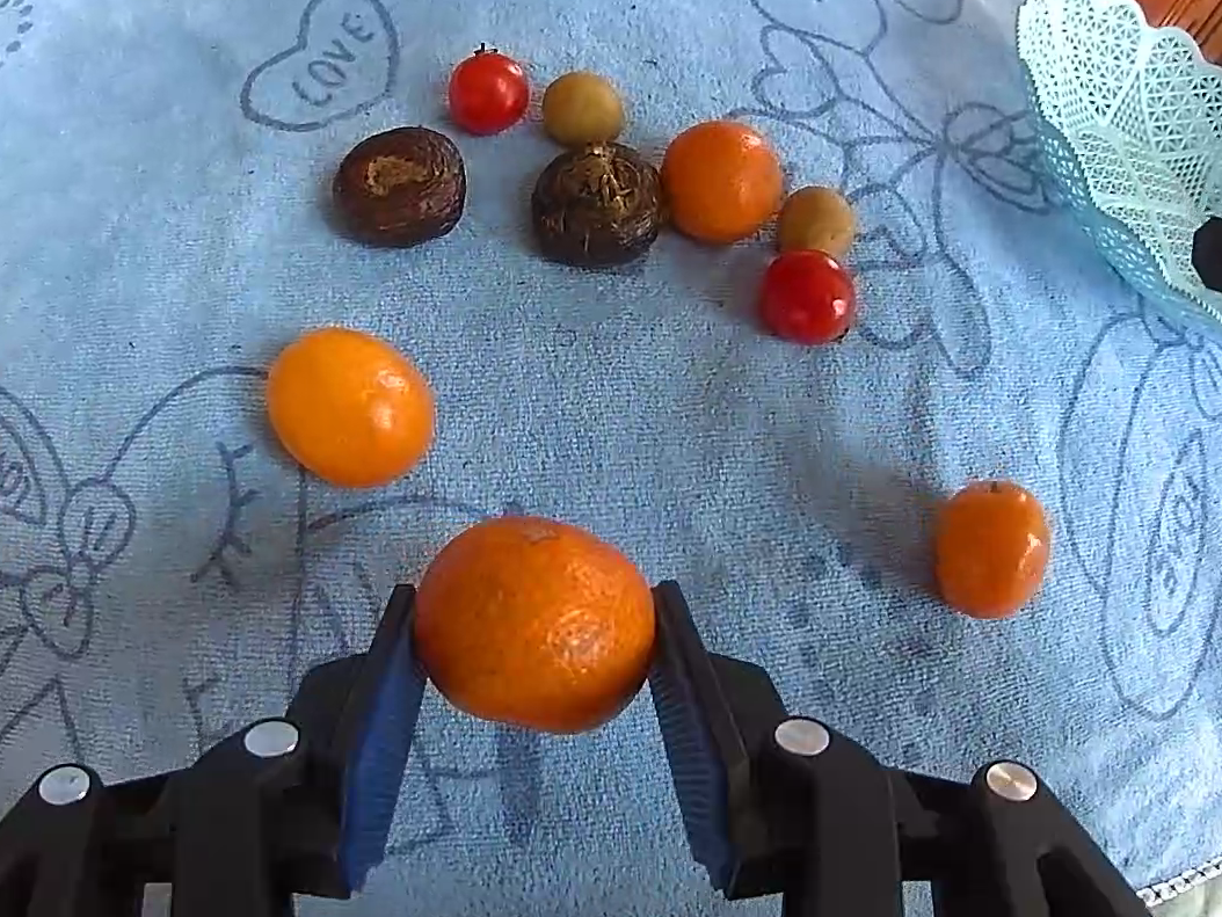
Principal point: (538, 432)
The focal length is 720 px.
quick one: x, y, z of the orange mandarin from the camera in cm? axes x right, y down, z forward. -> (0.0, 2.8, 9.4)
